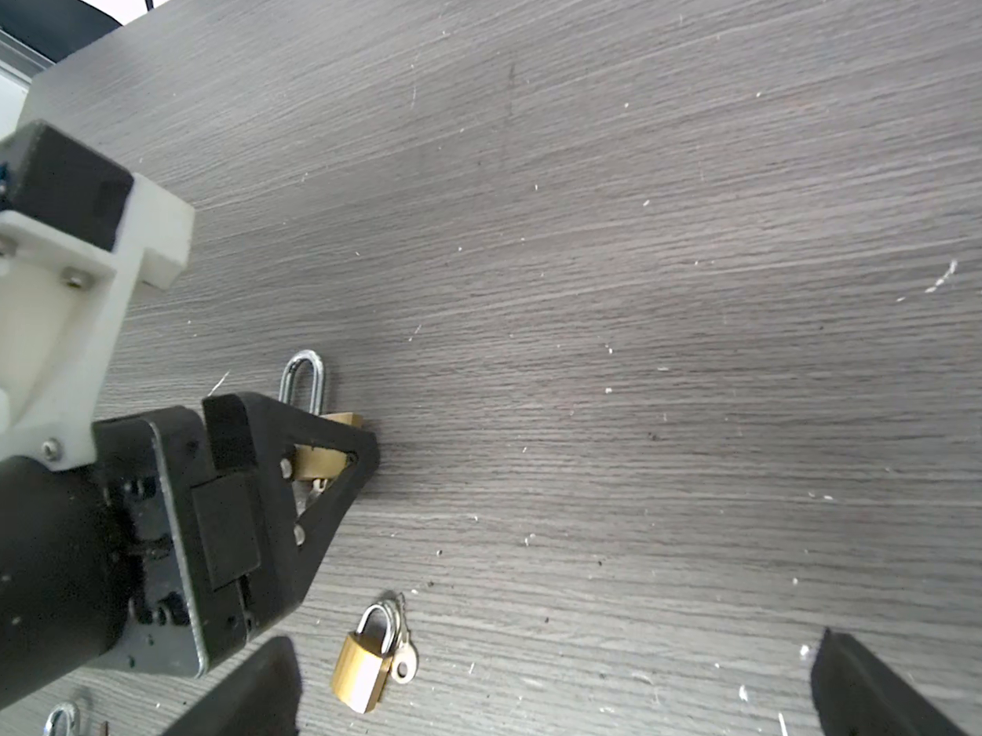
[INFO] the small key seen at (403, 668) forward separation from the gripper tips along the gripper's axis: 0.072 meters.
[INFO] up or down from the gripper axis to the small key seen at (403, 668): Down.
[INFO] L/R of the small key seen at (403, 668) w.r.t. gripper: Left.
